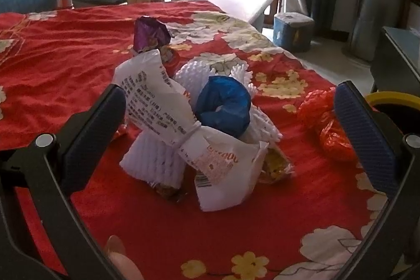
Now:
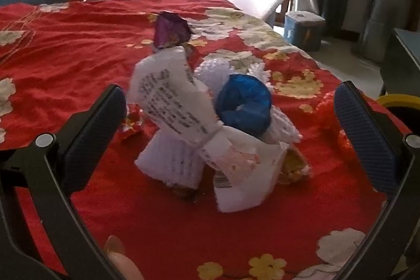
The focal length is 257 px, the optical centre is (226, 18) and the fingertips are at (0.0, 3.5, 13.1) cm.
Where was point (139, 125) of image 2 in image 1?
[124, 128]
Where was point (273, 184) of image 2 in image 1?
[253, 183]
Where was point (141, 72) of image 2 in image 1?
[120, 75]
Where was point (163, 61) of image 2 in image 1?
[140, 64]
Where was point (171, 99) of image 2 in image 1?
[149, 100]
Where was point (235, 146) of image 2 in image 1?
[213, 146]
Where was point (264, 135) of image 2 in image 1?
[243, 135]
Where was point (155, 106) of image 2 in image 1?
[134, 108]
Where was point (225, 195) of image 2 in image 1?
[206, 194]
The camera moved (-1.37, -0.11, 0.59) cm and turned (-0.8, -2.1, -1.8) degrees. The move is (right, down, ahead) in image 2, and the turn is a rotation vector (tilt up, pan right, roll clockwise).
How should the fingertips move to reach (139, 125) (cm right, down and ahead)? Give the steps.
Same point in image 1: (124, 128)
Lens distortion: too large to triangulate
Depth ≈ 25.7 cm
Right of the camera ≈ -9.7 cm
Down from the camera ≈ 11.9 cm
Offset = (right, down, depth) − fingertips = (-9.7, 11.9, 25.7) − (0.0, 3.5, 13.1) = (-9.7, 8.4, 12.6) cm
Is that point where the fingertips would close? no
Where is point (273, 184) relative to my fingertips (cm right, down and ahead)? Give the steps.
Same point in image 1: (253, 183)
Lens distortion: too large to triangulate
Depth ≈ 17.8 cm
Right of the camera ≈ 3.9 cm
Down from the camera ≈ 13.8 cm
Offset = (right, down, depth) − fingertips = (3.9, 13.8, 17.8) − (0.0, 3.5, 13.1) = (3.9, 10.3, 4.7) cm
Is that point where the fingertips would close? no
